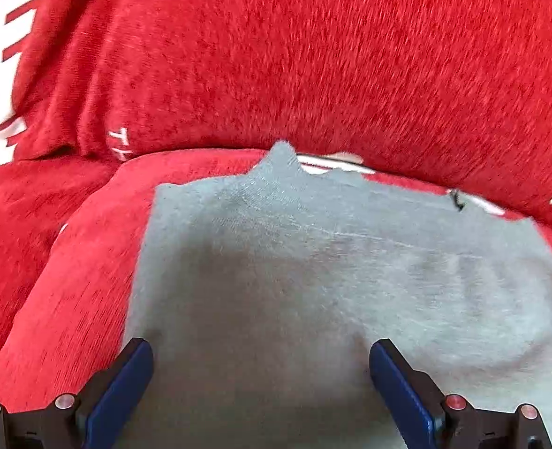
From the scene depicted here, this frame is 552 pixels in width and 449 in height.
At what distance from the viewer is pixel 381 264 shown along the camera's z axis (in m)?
0.170

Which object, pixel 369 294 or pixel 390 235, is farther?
pixel 390 235

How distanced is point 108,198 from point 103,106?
0.108 metres

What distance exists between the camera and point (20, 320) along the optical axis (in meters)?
0.141

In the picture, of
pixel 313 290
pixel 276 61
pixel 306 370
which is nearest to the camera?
pixel 306 370

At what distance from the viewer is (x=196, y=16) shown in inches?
7.39

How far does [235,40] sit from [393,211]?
0.621 feet

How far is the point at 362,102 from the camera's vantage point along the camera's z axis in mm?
222

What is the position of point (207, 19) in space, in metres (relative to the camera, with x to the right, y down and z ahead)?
(-0.052, -0.170, 0.189)

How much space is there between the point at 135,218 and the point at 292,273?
133 millimetres

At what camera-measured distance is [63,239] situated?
0.654ft

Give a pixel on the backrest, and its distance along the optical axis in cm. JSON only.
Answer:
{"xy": [305, 58], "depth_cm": 20.3}

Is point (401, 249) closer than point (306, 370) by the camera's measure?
No

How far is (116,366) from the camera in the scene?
3.09 inches

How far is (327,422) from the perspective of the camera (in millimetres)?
99

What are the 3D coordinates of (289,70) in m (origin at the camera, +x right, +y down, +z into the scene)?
(0.012, -0.125, 0.211)

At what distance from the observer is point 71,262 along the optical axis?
0.177 metres

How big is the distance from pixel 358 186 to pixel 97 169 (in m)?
0.293
